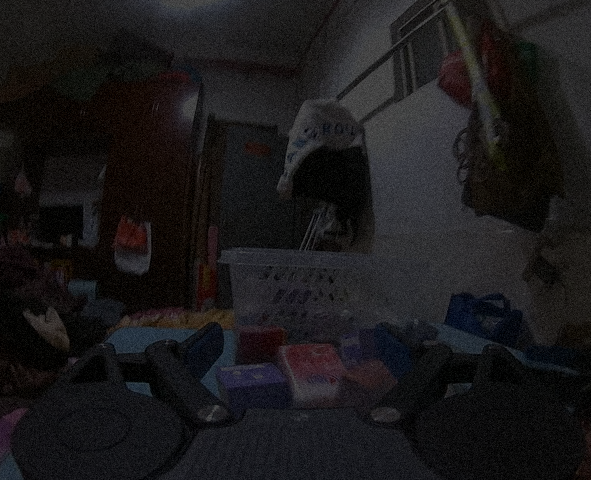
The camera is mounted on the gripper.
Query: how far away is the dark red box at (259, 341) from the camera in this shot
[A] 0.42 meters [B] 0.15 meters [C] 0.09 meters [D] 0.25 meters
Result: D
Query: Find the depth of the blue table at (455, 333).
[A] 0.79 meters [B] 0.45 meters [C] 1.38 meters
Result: B
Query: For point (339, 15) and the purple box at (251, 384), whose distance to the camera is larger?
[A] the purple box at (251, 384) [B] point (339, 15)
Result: B
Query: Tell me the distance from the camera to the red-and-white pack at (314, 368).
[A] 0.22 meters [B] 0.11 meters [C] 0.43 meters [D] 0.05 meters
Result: A
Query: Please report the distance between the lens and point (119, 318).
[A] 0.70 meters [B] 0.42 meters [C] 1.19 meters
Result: C
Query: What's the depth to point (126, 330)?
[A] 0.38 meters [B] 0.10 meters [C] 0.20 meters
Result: A
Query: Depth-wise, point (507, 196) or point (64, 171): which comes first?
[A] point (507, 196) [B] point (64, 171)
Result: A
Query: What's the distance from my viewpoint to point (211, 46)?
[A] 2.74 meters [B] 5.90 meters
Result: A
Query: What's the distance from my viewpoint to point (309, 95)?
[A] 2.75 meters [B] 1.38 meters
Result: A
